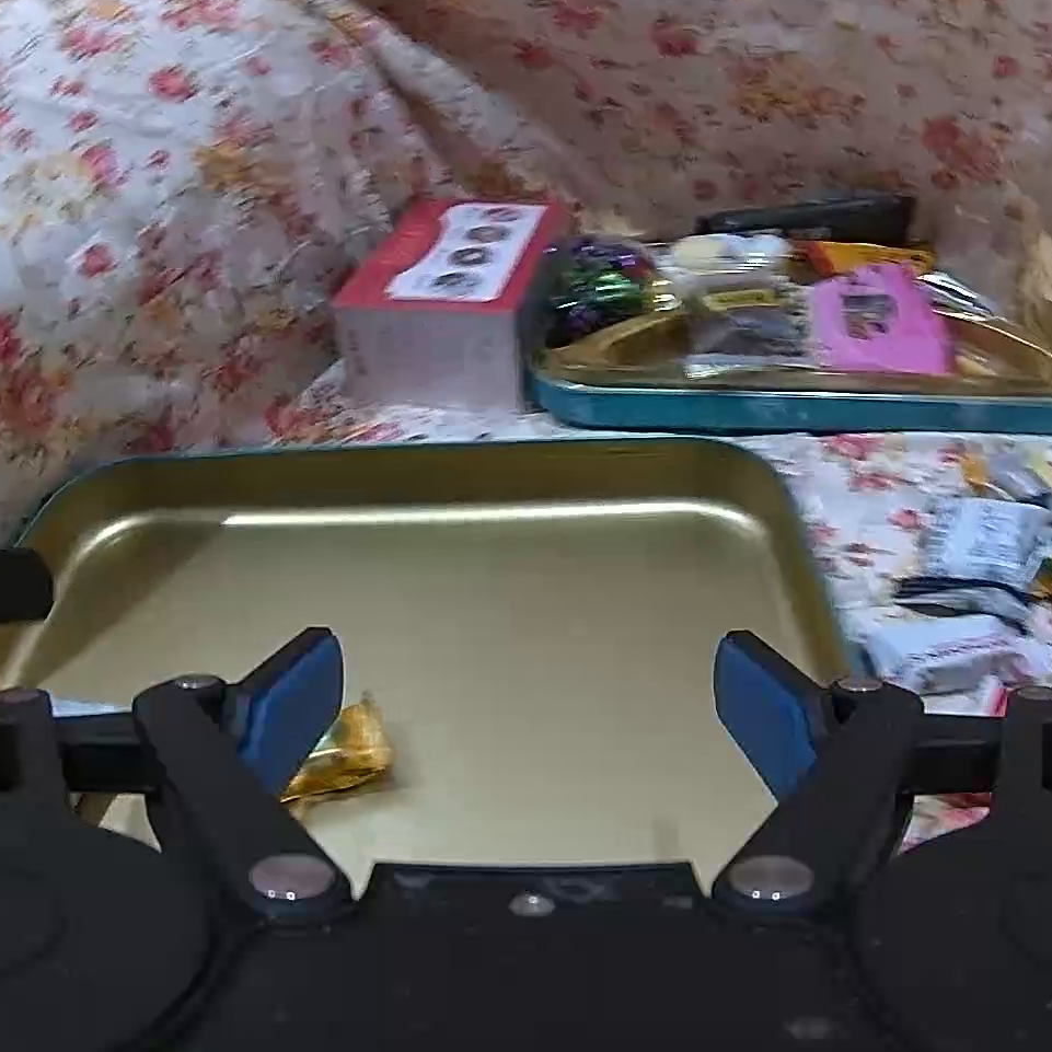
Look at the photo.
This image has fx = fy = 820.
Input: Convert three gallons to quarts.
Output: 12 quarts
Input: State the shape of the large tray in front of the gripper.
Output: Rectangular with rounded corners
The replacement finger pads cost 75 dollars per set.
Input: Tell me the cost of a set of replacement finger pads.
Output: A set of replacement finger pads costs 75 dollars.
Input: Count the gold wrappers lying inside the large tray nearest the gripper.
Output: There is one gold wrapper in the tray.
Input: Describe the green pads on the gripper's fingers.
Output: The pads are blue, not green.
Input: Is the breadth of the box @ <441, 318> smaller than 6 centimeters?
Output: No
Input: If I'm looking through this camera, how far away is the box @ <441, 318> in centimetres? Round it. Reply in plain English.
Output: Estimated at 40 centimeters.
